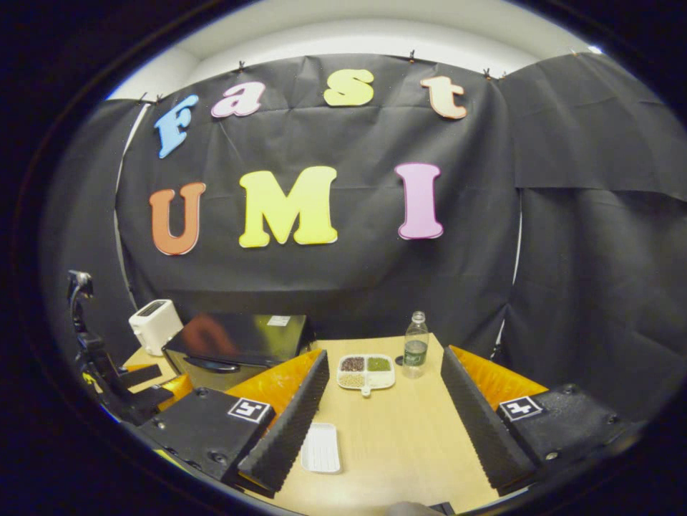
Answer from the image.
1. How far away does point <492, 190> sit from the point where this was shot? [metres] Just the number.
0.722
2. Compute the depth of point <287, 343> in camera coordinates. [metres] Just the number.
0.443
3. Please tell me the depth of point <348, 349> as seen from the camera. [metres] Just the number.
0.671
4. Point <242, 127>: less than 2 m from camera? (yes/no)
yes
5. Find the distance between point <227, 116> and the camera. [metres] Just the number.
0.695
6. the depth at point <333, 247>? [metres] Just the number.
0.796
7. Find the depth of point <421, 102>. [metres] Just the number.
0.687
